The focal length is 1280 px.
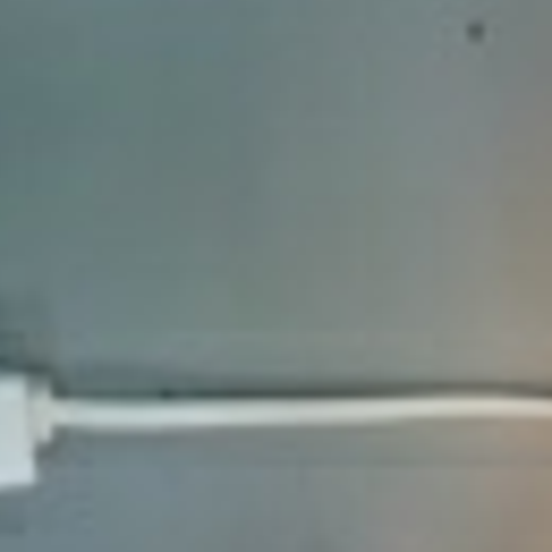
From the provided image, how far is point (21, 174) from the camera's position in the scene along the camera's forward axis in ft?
1.06

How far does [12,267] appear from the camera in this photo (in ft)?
1.09

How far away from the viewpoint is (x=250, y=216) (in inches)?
12.96

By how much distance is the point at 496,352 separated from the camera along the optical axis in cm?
34.2

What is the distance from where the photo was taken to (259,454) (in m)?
0.35

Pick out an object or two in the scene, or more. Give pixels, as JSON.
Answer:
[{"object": "white cable", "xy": [369, 411]}]

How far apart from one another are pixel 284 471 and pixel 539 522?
0.07 m

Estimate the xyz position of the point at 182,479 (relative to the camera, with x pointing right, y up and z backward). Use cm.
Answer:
(-2.6, -5.6, -35.2)

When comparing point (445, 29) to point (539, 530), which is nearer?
point (445, 29)

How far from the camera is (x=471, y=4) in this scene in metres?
0.32

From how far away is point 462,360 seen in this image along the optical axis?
342 millimetres

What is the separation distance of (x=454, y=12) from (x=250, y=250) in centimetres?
7.7

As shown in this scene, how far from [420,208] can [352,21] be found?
0.164 ft

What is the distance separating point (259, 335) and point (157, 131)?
0.06 meters

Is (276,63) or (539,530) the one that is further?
(539,530)

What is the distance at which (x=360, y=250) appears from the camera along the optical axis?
13.09 inches

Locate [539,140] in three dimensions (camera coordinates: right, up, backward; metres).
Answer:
(0.066, 0.034, -0.326)
